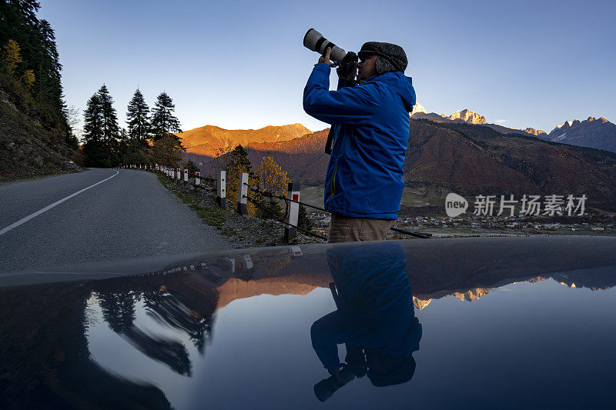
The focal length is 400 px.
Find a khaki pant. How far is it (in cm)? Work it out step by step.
Position in the image: (357, 228)
Endpoints: (329, 230), (393, 225)
Size in pixels = √((393 − 329)² + (230 − 225)²) = 64 px
Actual size ≈ 29.6 cm
Distance from the camera = focal length × actual size ÷ size in pixels = 400 × 29.6 ÷ 64 = 185.0 cm
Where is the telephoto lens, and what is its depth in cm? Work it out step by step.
Position in the image: (323, 45)
Endpoints: (306, 35), (343, 58)
Size in pixels = √((343 − 306)² + (58 − 35)²) = 44 px
Actual size ≈ 22.5 cm
Distance from the camera = focal length × actual size ÷ size in pixels = 400 × 22.5 ÷ 44 = 204.5 cm
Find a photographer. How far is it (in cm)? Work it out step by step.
Position in the image: (363, 138)
Endpoints: (362, 240), (365, 43)
Size in pixels = √((365 − 362)² + (240 − 43)²) = 197 px
Actual size ≈ 89.8 cm
Distance from the camera = focal length × actual size ÷ size in pixels = 400 × 89.8 ÷ 197 = 182.3 cm
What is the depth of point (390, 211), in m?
1.906
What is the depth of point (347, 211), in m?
1.861
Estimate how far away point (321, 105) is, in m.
1.666
